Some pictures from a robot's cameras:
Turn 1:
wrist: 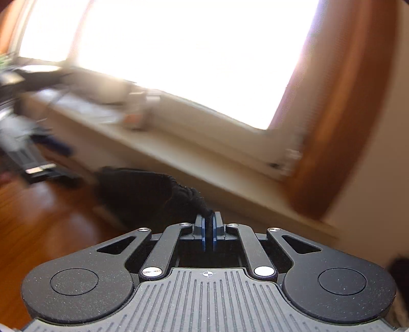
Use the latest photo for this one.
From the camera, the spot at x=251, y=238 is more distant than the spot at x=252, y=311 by 3.8 cm.
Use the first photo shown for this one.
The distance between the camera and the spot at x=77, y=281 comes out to 4.5 cm.
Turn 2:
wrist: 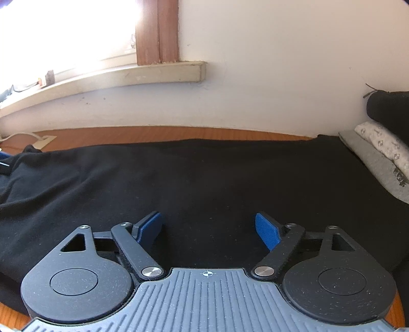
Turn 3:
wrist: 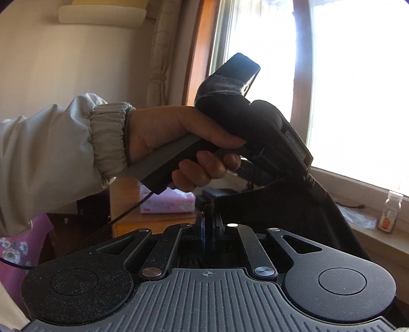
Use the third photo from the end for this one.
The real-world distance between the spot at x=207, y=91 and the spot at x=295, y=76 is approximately 19.7 cm.
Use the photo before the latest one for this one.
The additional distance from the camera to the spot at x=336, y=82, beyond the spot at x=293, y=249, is 18.1 cm.
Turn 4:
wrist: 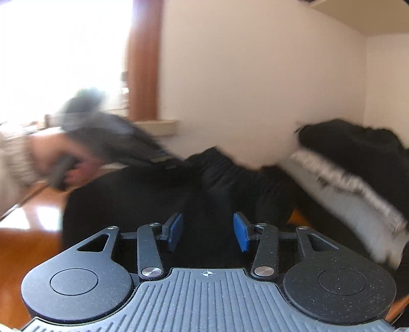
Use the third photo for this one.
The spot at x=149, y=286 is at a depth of 4.9 cm.
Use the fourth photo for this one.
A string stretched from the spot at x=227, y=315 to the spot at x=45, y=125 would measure 70.0 cm.
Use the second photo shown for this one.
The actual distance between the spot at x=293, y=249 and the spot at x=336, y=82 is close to 31.6 cm.
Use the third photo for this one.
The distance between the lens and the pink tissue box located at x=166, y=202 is 59.5 cm.
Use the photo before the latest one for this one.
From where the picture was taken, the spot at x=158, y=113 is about 21.6 cm away.
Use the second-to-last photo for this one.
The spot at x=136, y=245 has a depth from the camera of 7.2 cm.
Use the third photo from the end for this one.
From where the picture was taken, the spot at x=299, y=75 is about 25.7 cm away.
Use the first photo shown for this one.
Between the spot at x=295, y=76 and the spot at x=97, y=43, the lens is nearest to the spot at x=295, y=76.
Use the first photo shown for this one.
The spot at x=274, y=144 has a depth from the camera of 36.9 cm.
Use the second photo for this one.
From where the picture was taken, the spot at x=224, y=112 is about 30.7 cm away.
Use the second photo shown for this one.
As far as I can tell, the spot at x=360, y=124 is 27.2 cm from the camera.
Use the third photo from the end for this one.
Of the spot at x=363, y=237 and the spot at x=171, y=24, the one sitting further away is the spot at x=171, y=24.
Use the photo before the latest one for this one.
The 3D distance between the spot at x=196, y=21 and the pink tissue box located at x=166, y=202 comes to 114.5 cm.
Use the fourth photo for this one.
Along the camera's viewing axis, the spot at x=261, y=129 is 41.9 cm out.
